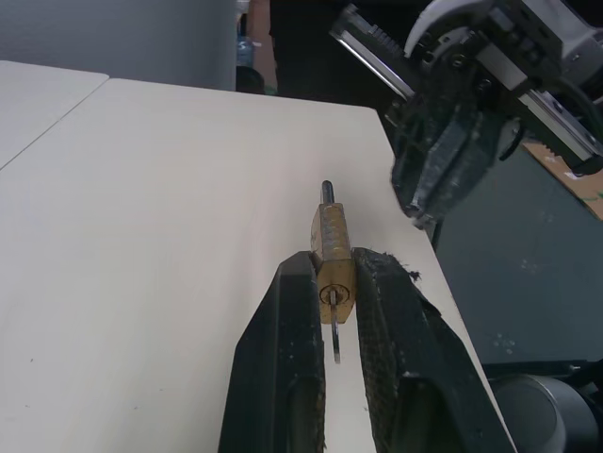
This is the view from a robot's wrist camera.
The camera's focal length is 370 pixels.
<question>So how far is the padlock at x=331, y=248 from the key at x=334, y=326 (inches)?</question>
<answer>Approximately 1.0 inches.</answer>
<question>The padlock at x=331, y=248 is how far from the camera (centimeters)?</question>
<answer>Approximately 9.2 centimeters.</answer>
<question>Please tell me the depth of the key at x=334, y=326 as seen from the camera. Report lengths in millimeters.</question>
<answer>Approximately 104 millimeters.</answer>
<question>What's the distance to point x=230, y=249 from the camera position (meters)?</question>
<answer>Approximately 0.280 meters.</answer>
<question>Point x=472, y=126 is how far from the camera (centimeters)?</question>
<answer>Approximately 12.8 centimeters.</answer>
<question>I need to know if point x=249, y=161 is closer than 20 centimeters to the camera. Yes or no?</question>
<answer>No.</answer>
